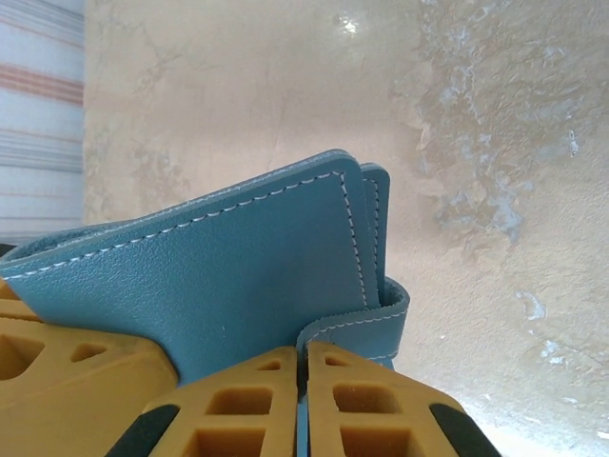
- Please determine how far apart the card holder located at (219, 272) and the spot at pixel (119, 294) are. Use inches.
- Around 0.8 in.
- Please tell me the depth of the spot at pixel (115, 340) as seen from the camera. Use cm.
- The camera is 7.9 cm from the spot at pixel (115, 340).
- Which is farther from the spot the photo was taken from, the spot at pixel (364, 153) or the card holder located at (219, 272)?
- It would be the spot at pixel (364, 153).
